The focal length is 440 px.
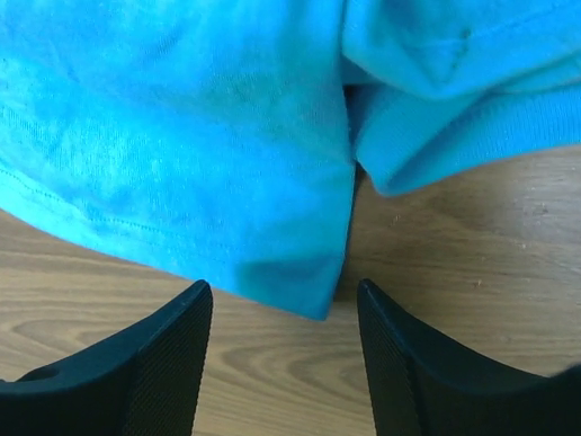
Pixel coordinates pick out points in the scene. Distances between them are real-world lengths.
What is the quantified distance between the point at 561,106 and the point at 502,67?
0.039 meters

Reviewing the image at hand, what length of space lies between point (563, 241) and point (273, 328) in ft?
0.338

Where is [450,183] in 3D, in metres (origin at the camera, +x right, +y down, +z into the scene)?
(0.047, -0.010, 0.129)

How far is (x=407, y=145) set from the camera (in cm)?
10.4

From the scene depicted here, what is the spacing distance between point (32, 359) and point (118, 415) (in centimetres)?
19.8

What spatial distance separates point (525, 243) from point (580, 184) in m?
0.022

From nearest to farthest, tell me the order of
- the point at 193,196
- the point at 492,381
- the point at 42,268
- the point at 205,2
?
1. the point at 492,381
2. the point at 205,2
3. the point at 193,196
4. the point at 42,268

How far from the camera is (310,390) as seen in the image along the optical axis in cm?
17.3

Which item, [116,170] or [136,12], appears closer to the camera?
[136,12]

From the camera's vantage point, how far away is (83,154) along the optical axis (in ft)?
0.499

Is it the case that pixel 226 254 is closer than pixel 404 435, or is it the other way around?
pixel 404 435

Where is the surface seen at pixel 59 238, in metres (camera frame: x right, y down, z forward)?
(-0.102, 0.009, 0.196)

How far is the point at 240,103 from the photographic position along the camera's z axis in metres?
0.101

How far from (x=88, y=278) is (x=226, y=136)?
0.355ft

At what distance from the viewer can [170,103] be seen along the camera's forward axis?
4.57 inches

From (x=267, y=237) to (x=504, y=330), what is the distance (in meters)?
0.083

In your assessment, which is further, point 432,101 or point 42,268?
point 42,268

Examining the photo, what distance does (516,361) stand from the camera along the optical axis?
139 millimetres

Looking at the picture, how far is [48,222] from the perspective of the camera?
182 mm

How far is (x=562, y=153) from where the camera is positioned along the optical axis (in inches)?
4.58

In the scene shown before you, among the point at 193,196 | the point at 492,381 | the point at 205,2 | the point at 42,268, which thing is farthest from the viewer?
the point at 42,268

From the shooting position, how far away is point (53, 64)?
0.124 m

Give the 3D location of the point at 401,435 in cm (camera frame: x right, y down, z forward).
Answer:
(2.1, 4.2, 8.3)
